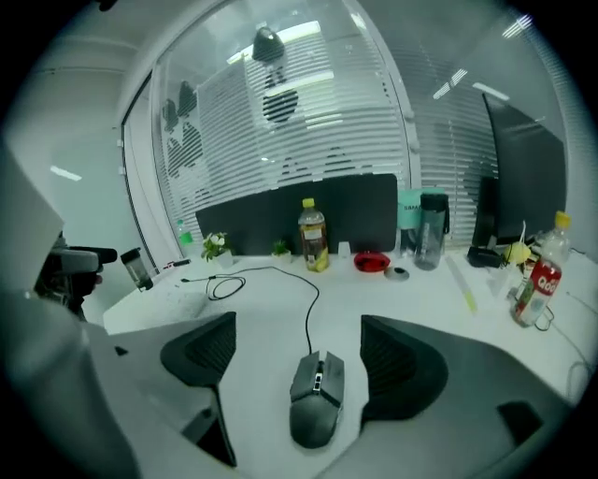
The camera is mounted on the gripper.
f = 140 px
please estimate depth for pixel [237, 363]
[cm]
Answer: The camera is separated from pixel [237, 363] by 18.0 centimeters.
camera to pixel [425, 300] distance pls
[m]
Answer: The distance from the camera to pixel [425, 300] is 0.217 meters.
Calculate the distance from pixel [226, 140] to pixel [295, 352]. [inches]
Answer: In the real scene, pixel [226, 140] and pixel [295, 352] are separated by 28.5 inches, point to point.
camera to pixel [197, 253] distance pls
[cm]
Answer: Pixel [197, 253] is at a depth of 64.0 centimeters.
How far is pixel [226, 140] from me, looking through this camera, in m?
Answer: Pixel [226, 140] appears at a camera distance of 0.472 meters.
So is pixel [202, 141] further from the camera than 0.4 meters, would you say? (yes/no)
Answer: Yes.
